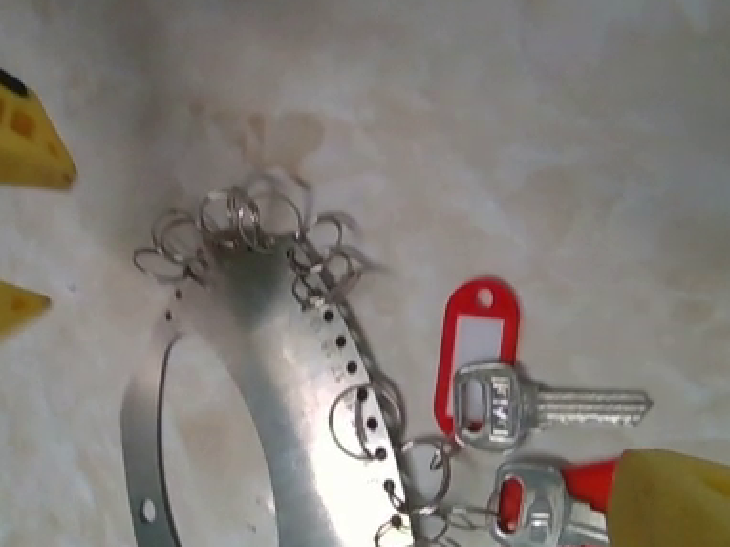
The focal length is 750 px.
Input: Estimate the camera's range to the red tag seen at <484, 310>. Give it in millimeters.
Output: Approximately 226 mm
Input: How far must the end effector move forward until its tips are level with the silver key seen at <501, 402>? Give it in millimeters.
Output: Approximately 101 mm
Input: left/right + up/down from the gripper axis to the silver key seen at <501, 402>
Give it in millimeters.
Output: 62 mm right and 73 mm down
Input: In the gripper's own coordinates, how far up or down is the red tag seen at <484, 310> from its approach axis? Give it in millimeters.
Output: 55 mm down
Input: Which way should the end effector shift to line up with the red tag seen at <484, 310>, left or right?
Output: Right
